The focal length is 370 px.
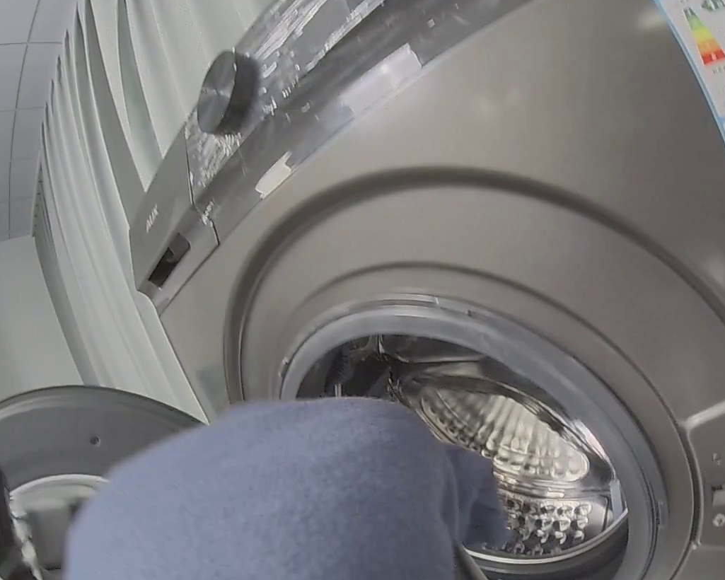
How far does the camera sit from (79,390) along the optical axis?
310 mm

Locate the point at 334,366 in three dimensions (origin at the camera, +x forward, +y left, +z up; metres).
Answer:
(0.336, 0.027, -0.070)

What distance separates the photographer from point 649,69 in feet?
0.350

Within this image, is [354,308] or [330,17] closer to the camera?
[330,17]

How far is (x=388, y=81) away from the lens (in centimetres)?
17.5

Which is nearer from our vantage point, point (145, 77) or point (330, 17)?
point (330, 17)

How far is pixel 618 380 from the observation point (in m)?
0.148

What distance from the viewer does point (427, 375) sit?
58.5 cm

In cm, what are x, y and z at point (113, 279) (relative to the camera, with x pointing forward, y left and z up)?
(154.0, 113.8, 7.4)

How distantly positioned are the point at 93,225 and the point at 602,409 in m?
2.025

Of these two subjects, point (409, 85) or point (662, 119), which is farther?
point (409, 85)

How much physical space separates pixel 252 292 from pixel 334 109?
16.3 cm

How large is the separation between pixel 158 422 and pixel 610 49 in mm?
424

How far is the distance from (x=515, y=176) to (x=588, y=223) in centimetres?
3.8

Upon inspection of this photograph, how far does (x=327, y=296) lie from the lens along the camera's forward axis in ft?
0.837

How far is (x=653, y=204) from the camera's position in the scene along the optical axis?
0.119 metres

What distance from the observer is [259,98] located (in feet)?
0.729

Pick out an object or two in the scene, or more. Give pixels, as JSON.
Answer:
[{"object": "garment", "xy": [277, 565]}]
